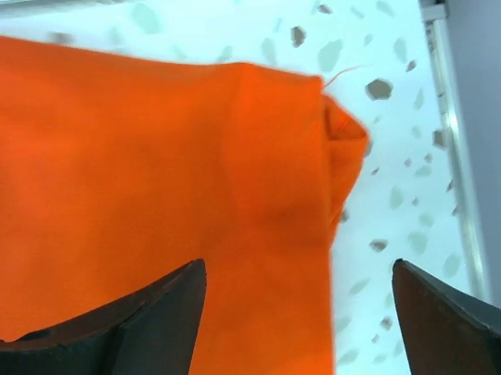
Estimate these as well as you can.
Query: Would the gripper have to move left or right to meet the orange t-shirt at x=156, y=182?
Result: left
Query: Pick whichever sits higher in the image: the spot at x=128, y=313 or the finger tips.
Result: the finger tips
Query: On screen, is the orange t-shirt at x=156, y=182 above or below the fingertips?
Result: above
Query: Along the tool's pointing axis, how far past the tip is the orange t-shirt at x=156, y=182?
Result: approximately 7.1 cm
